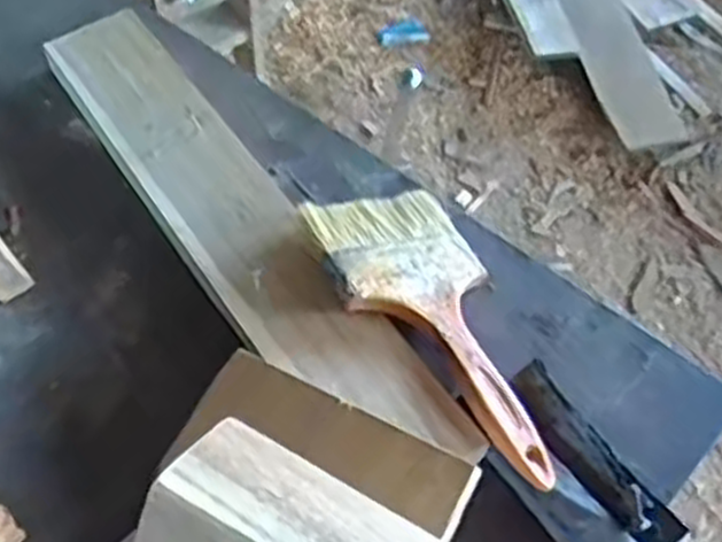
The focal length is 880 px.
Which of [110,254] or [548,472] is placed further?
[110,254]

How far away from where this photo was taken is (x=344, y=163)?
55.0 cm

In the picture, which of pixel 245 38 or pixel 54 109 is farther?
pixel 245 38

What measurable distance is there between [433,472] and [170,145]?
267mm

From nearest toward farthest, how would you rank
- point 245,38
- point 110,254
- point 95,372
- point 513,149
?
1. point 95,372
2. point 110,254
3. point 245,38
4. point 513,149

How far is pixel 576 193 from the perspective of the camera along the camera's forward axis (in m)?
1.568

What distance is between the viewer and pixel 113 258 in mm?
511

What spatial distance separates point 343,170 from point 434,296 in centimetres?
12.4

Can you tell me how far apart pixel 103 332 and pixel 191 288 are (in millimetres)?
53

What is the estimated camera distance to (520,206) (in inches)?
62.34

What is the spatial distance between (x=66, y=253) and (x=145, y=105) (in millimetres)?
108

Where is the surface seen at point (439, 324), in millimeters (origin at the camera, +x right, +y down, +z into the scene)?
(40, 27, 451)

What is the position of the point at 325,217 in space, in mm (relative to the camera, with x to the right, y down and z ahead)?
(-20, -29, 484)

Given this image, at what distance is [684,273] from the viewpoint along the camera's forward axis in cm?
146.1

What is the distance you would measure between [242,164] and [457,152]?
46.54 inches

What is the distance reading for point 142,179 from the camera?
52.2 cm

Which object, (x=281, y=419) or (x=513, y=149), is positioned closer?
(x=281, y=419)

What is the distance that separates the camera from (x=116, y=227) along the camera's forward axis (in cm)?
52.4

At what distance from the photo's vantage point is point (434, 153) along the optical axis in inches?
65.90

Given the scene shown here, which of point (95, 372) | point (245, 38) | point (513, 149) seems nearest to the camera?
point (95, 372)

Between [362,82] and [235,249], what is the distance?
133.3 cm

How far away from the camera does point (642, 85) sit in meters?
1.675

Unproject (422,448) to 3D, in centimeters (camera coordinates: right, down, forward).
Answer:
(2.7, 7.7, 38.5)
